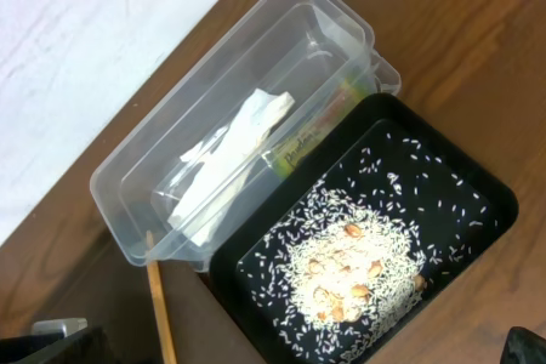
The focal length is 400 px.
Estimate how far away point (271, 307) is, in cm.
43.1
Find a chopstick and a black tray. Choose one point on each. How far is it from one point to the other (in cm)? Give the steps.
Chopstick: pixel (172, 358), depth: about 46.2 cm
Black tray: pixel (382, 129), depth: about 42.6 cm
Difference in the image plane: about 35.5 cm
Depth difference = 46.2 - 42.6 = 3.6 cm
Straight-line distance = sqrt(difference in the image plane^2 + depth difference^2) = sqrt(35.5^2 + 3.6^2) = 35.7 cm
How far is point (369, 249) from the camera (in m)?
0.404
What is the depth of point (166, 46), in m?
0.552
